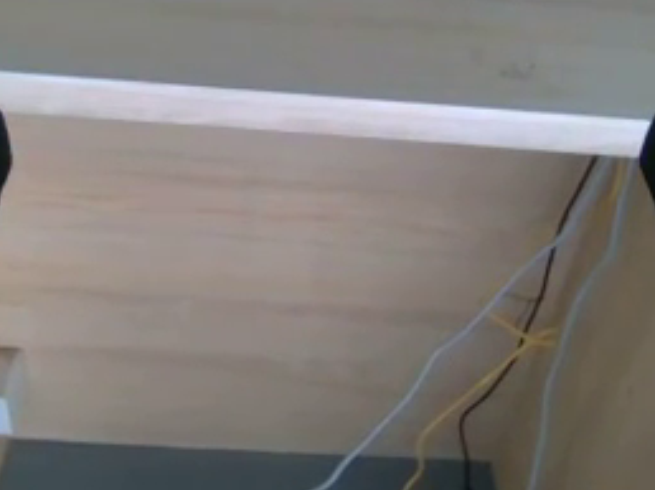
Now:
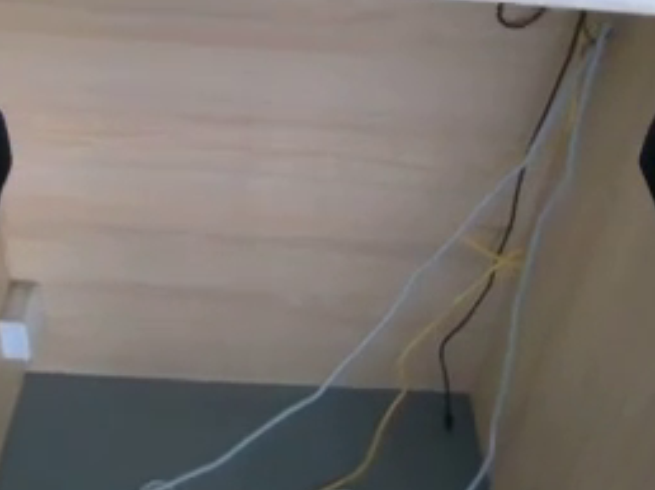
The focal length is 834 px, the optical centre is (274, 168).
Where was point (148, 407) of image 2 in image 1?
[143, 479]
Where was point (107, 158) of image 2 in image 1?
[96, 223]
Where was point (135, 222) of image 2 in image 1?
[128, 288]
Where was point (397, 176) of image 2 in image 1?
[418, 243]
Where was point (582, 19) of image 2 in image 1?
hidden
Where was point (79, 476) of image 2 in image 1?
out of view
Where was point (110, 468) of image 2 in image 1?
out of view
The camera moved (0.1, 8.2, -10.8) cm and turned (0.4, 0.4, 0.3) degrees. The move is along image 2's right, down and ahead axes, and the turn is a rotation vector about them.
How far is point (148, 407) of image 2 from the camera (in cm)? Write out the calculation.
In image 1: (143, 479)
Lens distortion: small
Corrected for the turn = (143, 479) rotated by (-0.4, -0.4, -0.3) degrees = (138, 487)
Parallax in y = 487 − 407 = 80 px
Pixels from centre = 487 − 168 = 319 px
Depth = (focal length × move down − pixels from centre × move ahead) / parallax = (834 × 8.2 − 319 × (-10.8)) / 80 = (6838.8 − (-3445.2)) / 80 = 10284 / 80 = 128.6 cm
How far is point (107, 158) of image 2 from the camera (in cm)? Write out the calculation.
In image 1: (96, 223)
Lens distortion: small
Corrected for the turn = (96, 223) rotated by (-0.4, -0.4, -0.3) degrees = (90, 230)
Parallax in y = 230 − 158 = 72 px
Pixels from centre = 230 − 168 = 62 px
Depth = (focal length × move down − pixels from centre × move ahead) / parallax = (834 × 8.2 − 62 × (-10.8)) / 72 = (6838.8 − (-669.6)) / 72 = 7508.4 / 72 = 104.3 cm
